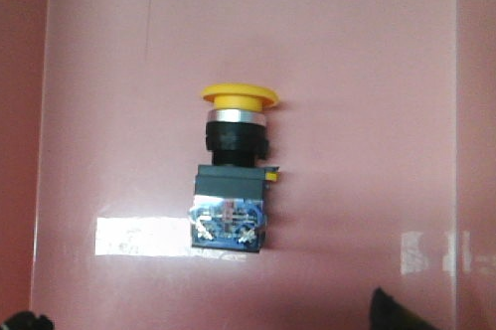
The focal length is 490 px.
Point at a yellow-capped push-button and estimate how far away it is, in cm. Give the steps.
Pixel: (228, 94)
Opposite edges: (202, 94), (278, 99)
Size in pixels = √((278 − 202)² + (99 − 94)²) = 76 px
Actual size ≈ 3.7 cm
Depth = focal length × actual size ÷ size in pixels = 490 × 3.7 ÷ 76 = 23.9 cm
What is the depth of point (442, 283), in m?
0.248
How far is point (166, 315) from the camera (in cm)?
26.2
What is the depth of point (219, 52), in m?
0.274
